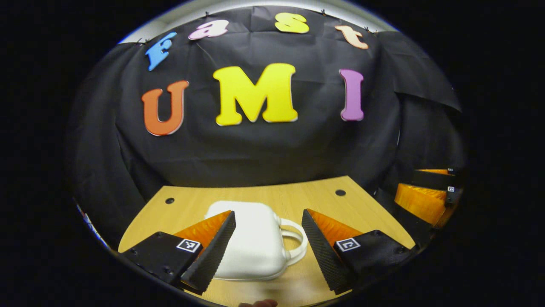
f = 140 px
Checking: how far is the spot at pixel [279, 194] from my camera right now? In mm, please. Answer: 590
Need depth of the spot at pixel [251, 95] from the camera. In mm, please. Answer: 492
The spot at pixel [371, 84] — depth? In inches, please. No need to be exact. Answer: 19
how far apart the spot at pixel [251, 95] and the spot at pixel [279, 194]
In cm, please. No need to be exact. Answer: 49
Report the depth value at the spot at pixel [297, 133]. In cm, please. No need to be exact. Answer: 56
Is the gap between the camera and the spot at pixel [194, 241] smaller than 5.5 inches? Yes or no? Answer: Yes
